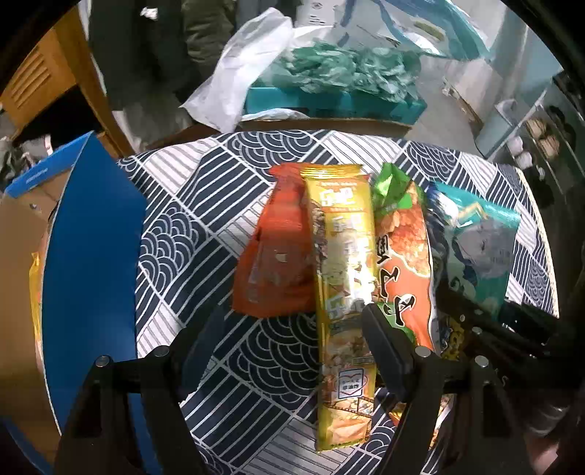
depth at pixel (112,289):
13 cm
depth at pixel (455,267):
15 cm
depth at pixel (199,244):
18 cm
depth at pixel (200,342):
8 cm
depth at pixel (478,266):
13 cm
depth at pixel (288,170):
19 cm
